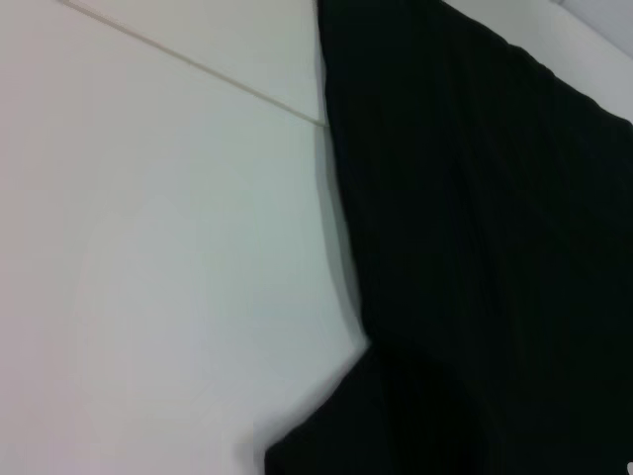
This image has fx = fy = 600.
Q: How do point x=279, y=217 and point x=588, y=178 compare, which is closer to the camera?
A: Point x=279, y=217
Q: Say how far point x=191, y=302 is from point x=588, y=178.
A: 397 mm
Q: 100 mm — is point x=517, y=387 closer than that to the camera? Write 1 for yes and 0 for no.
A: 0
Q: For point x=507, y=312 and point x=191, y=302, which is farther from the camera?
A: Point x=507, y=312
